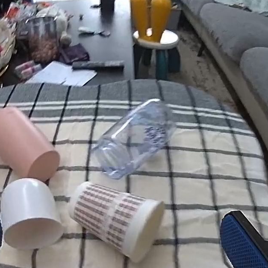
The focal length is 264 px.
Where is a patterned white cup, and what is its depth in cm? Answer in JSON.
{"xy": [118, 219], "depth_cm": 25.2}
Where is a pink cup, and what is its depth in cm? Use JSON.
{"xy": [22, 142], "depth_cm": 33.3}
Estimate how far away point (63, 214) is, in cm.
32.2
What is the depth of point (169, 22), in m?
2.139
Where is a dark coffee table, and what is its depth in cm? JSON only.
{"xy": [107, 16], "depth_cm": 122.2}
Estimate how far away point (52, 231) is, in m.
0.277
